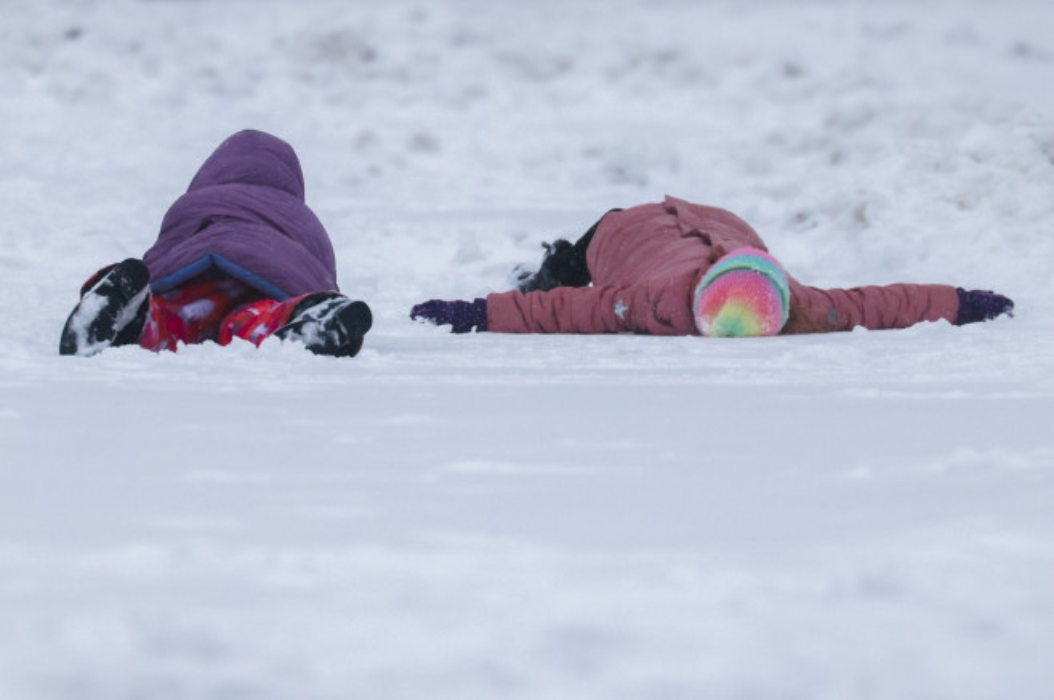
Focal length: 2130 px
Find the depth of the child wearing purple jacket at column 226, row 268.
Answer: 367 centimeters
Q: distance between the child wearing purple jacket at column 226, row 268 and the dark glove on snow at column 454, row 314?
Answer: 57 centimeters
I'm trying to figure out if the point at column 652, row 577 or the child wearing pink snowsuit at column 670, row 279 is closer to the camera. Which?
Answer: the point at column 652, row 577
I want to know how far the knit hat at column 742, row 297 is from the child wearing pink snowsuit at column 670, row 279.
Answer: 21 centimeters
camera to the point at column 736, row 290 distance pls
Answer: 395 centimeters
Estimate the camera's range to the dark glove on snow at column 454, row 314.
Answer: 409 centimeters
